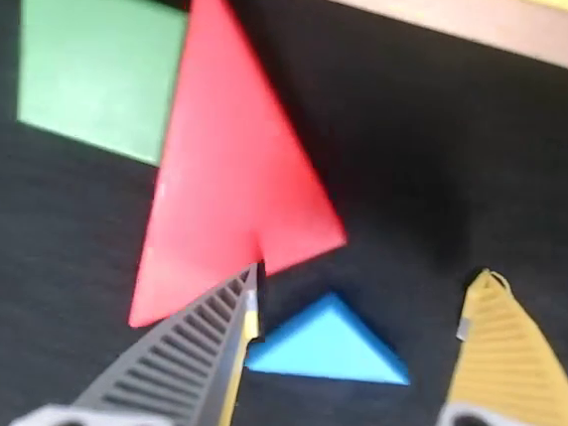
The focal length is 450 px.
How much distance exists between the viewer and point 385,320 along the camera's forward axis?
0.435 ft

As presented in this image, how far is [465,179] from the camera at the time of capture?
11.4 cm

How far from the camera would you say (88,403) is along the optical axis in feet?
0.26

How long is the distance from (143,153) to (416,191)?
0.07m

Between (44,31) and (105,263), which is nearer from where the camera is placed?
(44,31)

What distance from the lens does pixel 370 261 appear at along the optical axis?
0.12 m

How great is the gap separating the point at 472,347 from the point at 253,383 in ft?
0.25

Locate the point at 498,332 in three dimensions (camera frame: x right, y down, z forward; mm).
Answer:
(47, 26, 99)

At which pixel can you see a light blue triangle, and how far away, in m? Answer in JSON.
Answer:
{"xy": [327, 346], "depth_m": 0.133}

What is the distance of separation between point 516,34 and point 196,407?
0.10 meters

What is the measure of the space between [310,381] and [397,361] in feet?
0.09

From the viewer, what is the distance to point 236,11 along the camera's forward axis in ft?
0.34

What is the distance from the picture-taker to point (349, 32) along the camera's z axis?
0.337ft

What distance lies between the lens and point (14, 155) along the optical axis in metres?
0.12

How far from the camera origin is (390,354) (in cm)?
13.6

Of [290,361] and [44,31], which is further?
[290,361]

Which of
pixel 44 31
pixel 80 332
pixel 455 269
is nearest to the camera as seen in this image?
pixel 44 31

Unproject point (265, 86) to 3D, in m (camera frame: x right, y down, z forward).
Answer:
(-0.004, -0.030, 0.106)
